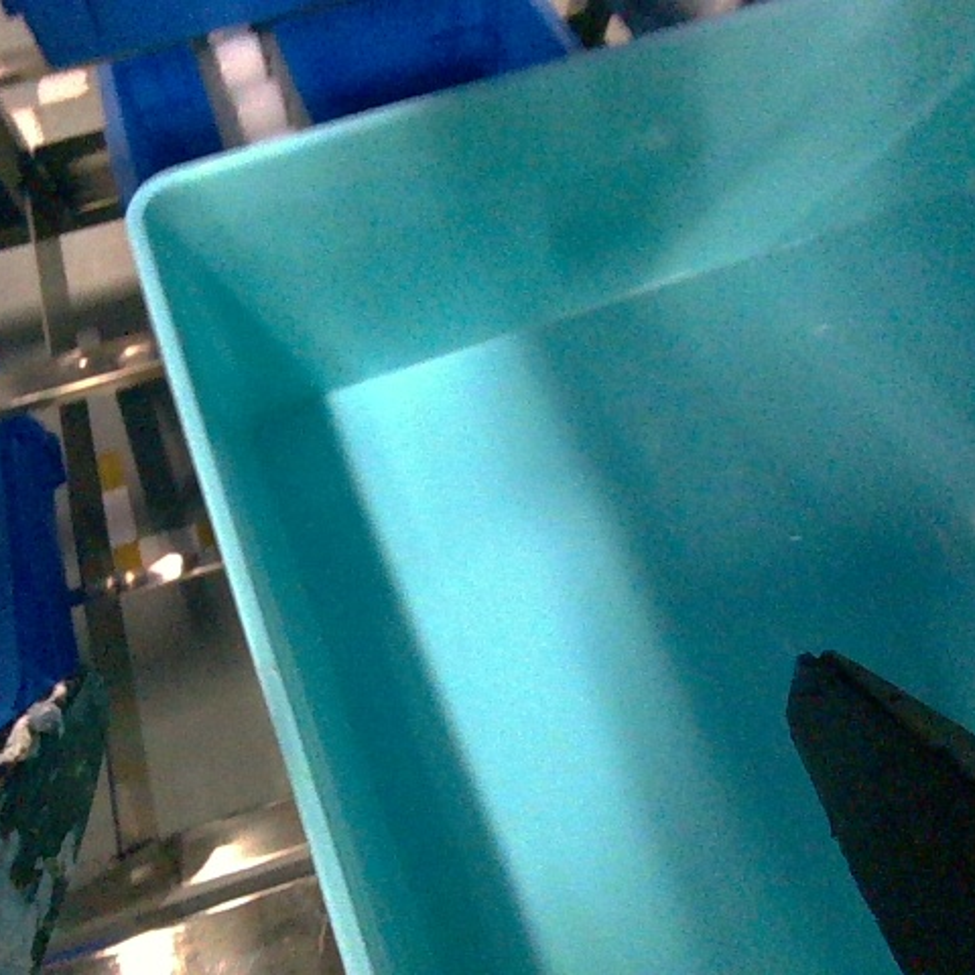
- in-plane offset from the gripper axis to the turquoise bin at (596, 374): Right by 0.07 meters and down by 0.04 meters.
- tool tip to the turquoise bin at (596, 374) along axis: 0.20 meters.
